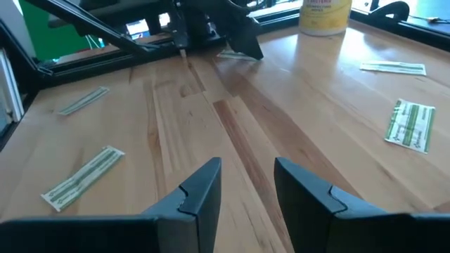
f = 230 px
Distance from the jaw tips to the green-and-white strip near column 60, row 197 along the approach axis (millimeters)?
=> The forward distance from the fingertips along the gripper's axis to the green-and-white strip near column 60, row 197 is 112 millimeters.
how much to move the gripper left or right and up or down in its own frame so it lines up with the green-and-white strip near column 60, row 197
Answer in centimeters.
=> The in-plane displacement from the gripper axis to the green-and-white strip near column 60, row 197 amounts to 20.0 centimeters to the left and 10.6 centimeters down.
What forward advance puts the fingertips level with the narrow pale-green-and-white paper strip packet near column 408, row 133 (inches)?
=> The axial distance from the jaws to the narrow pale-green-and-white paper strip packet near column 408, row 133 is 5.7 inches.
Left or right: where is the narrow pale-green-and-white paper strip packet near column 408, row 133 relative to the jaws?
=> The lateral correction needed for the narrow pale-green-and-white paper strip packet near column 408, row 133 is to the right.
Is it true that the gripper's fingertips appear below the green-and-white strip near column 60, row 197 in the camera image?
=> No.
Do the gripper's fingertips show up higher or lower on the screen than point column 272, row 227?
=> In the camera image, the gripper's fingertips appear higher than point column 272, row 227.
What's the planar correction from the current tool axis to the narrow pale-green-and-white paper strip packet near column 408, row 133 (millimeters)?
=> The alignment correction needed for the narrow pale-green-and-white paper strip packet near column 408, row 133 in the gripper's own frame is 196 millimeters to the right and 43 millimeters down.
